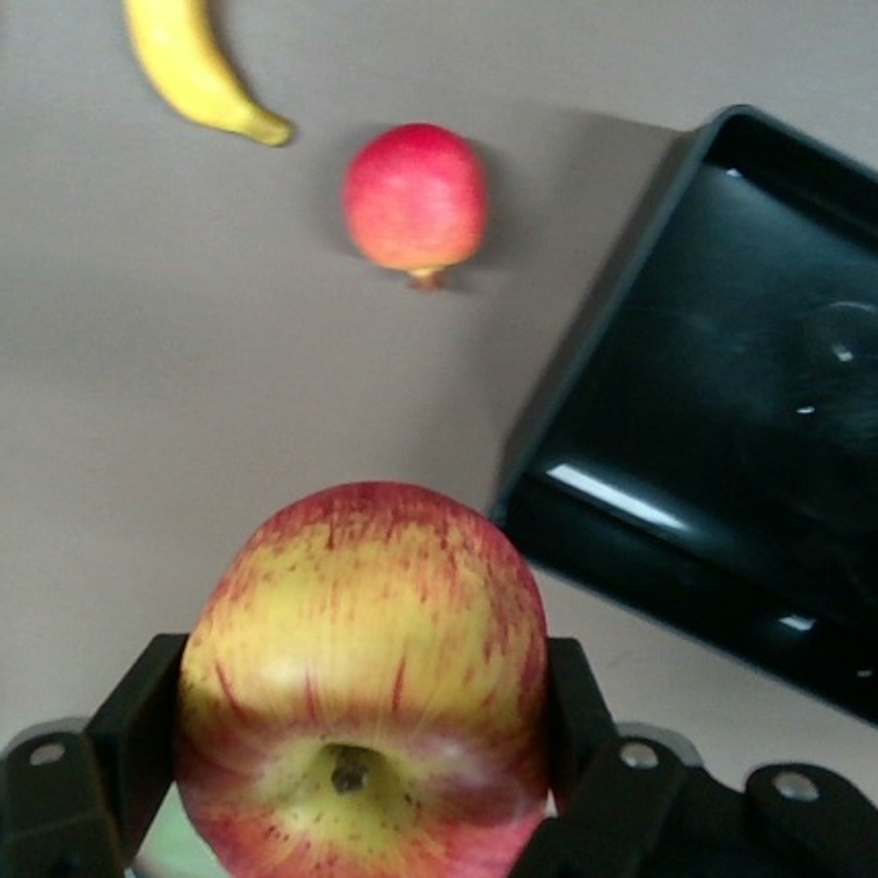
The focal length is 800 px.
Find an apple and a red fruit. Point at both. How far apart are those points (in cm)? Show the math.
Apple: at (360, 719), depth ≈ 12.4 cm
Red fruit: at (415, 185), depth ≈ 39.2 cm
Gap across the image ≈ 15.4 cm
Depth gap = 39.2 - 12.4 = 26.8 cm
Straight-line distance = √(gap across the image² + depth gap²) = √(15.4² + 26.8²) = 30.9 cm
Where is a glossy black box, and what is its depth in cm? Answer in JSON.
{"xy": [788, 437], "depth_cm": 48.6}
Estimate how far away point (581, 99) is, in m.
0.439
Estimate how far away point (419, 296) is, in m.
0.481
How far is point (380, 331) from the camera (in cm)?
49.0
